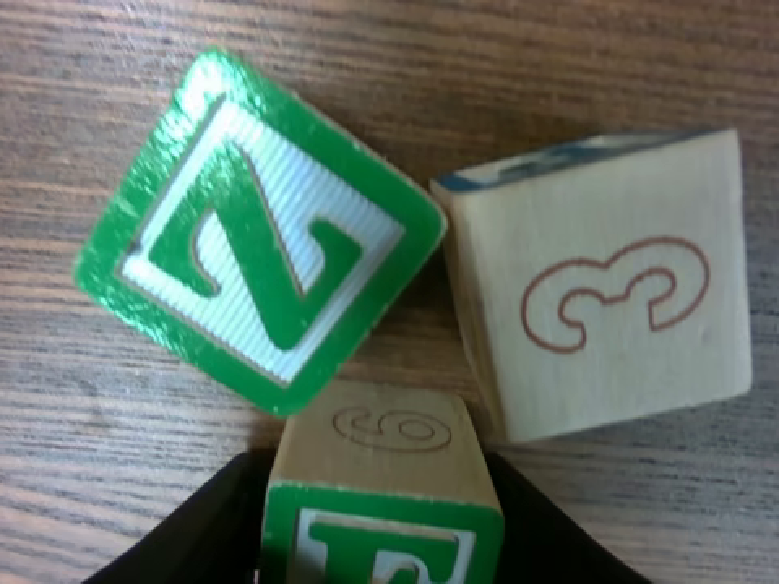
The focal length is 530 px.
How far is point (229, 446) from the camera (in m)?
0.10
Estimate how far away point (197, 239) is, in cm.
5.5
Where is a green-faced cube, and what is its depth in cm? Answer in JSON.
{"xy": [266, 236], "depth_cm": 5.4}
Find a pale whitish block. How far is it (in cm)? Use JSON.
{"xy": [594, 244], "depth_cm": 5.5}
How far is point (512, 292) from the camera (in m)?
0.06
